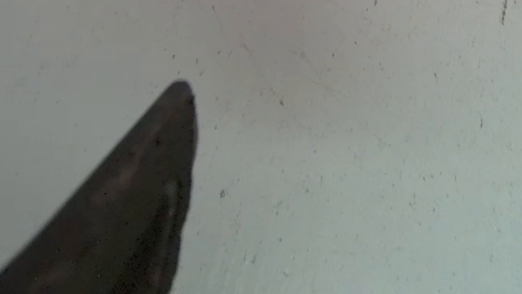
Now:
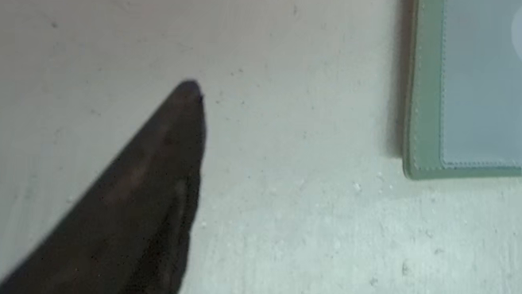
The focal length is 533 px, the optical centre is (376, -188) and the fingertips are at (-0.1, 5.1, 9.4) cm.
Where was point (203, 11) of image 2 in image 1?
[399, 110]
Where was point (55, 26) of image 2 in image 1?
[281, 104]
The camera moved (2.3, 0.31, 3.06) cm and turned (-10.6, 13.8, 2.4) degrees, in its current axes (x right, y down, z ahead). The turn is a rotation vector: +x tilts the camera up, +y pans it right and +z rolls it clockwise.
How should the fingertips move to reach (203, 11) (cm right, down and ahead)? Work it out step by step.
Same point in image 1: (399, 110)
Lens distortion: small
Without the rotation = (399, 110) rotated by (10.6, -13.8, -2.4) degrees = (282, -4)
Shift in x = 282 − 203 = 79 px
Pixels from centre = 282 − 376 = -94 px
Depth = (focal length × move right − pixels from centre × move ahead) ÷ shift = (533 × 2.3 − (-94) × 3.06) ÷ 79 = (1225.9 − (-287.64)) ÷ 79 = 1513.54 ÷ 79 = 19.2 cm
Right of the camera ≈ -6.3 cm
Down from the camera ≈ 6.7 cm
Offset = (right, down, depth) − fingertips = (-6.3, 6.7, 19.2) − (-0.1, 5.1, 9.4) = (-6.2, 1.6, 9.8) cm
Between the fingers? no
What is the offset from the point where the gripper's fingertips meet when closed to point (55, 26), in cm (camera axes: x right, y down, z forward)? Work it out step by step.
Same point in image 1: (281, 104)
Lens distortion: small
Without the rotation = (281, 104) rotated by (10.6, -13.8, -2.4) degrees = (164, 7)
Shift in x = 164 − 55 = 109 px
Pixels from centre = 164 − 376 = -212 px
Depth = (focal length × move right − pixels from centre × move ahead) ÷ shift = (533 × 2.3 − (-212) × 3.06) ÷ 109 = (1225.9 − (-648.72)) ÷ 109 = 1874.62 ÷ 109 = 17.2 cm
Right of the camera ≈ -10.4 cm
Down from the camera ≈ 6.5 cm
Offset = (right, down, depth) − fingertips = (-10.4, 6.5, 17.2) − (-0.1, 5.1, 9.4) = (-10.3, 1.4, 7.8) cm
Between the fingers? no
